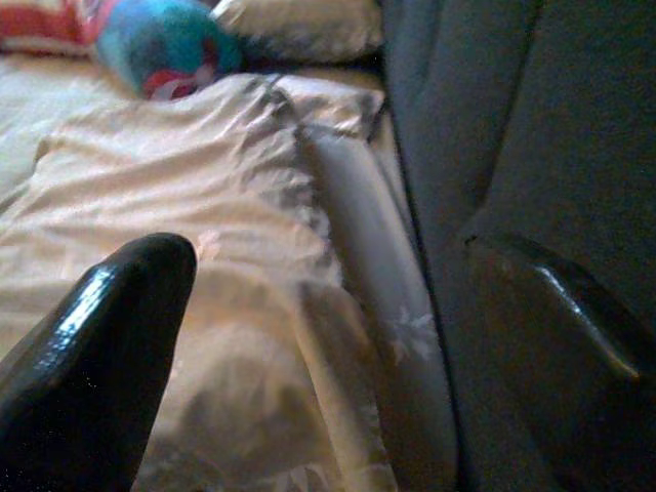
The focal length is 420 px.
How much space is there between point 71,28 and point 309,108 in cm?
66.4

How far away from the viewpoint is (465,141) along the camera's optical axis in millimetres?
341

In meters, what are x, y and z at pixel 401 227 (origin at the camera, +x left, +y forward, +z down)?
(-0.099, 0.552, -0.021)

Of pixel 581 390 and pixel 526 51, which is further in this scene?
pixel 526 51

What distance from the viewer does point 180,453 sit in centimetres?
26.2

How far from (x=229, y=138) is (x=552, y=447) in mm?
480

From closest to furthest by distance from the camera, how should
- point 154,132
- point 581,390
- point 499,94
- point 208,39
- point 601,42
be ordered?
1. point 581,390
2. point 601,42
3. point 499,94
4. point 154,132
5. point 208,39

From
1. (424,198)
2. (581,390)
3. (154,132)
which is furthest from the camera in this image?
(154,132)

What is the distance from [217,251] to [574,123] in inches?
10.52

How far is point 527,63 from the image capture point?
0.774 ft

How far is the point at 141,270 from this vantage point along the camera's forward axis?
0.07 m

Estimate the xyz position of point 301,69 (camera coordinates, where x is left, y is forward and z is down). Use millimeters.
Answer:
(58, 918, -391)

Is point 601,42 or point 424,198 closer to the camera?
point 601,42

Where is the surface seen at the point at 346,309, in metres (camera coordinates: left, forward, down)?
(-0.014, 0.289, 0.046)

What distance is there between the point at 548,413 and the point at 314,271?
0.25 m

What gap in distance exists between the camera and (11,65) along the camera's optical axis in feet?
3.35

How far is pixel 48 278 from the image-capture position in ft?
1.15

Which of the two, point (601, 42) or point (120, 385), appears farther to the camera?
point (601, 42)

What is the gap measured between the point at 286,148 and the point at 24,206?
302 mm

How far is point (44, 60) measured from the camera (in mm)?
1034

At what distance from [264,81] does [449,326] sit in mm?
473

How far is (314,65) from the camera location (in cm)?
92.8

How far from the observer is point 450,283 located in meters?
0.38
